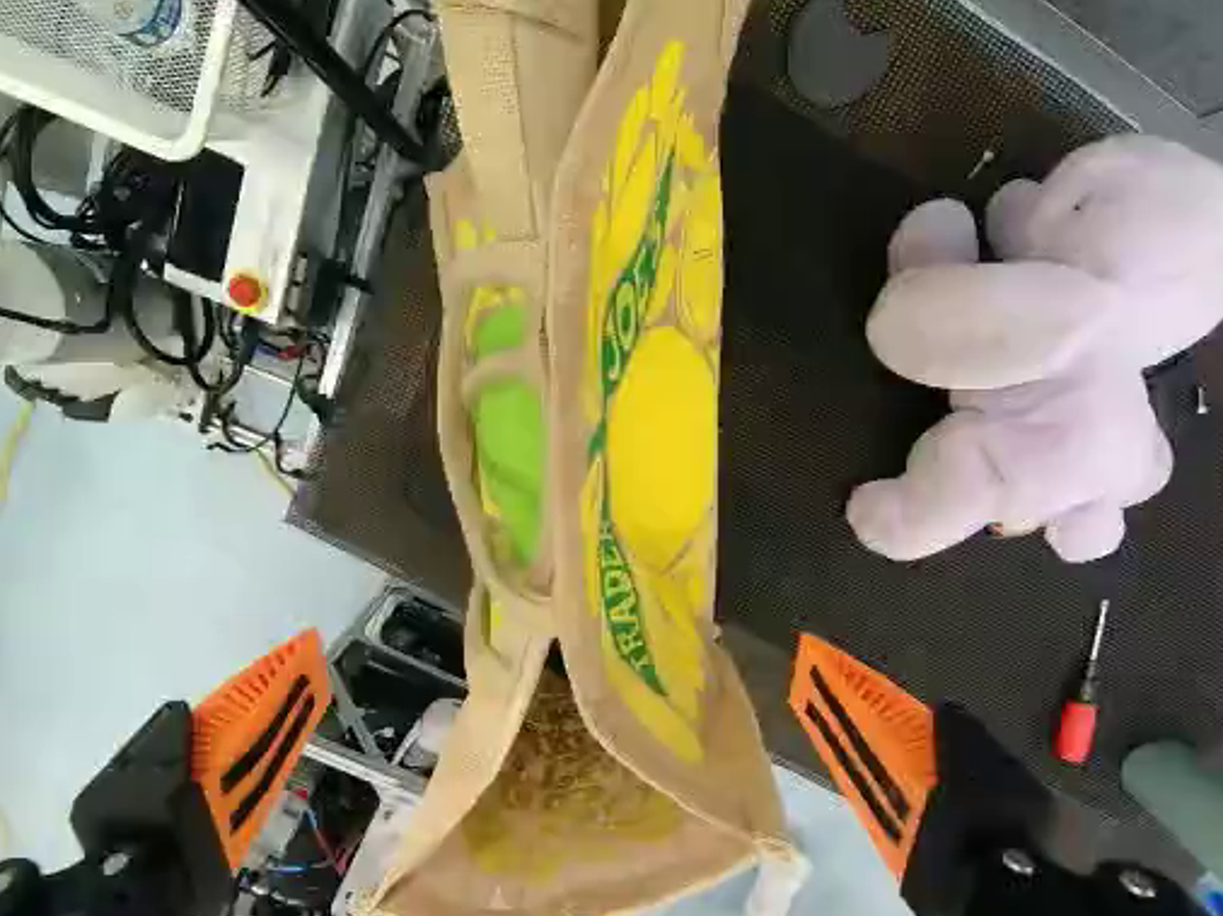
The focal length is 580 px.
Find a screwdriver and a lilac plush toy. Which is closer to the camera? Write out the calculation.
Screwdriver: pixel (1079, 716), depth ≈ 55.4 cm
Lilac plush toy: pixel (1127, 252), depth ≈ 28.9 cm
Comparison: 28.9 < 55.4
Closer to the camera: lilac plush toy
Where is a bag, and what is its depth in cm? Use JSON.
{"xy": [600, 789], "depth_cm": 35.9}
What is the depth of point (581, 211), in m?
0.211
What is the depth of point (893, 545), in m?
0.472
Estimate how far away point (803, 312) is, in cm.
47.2
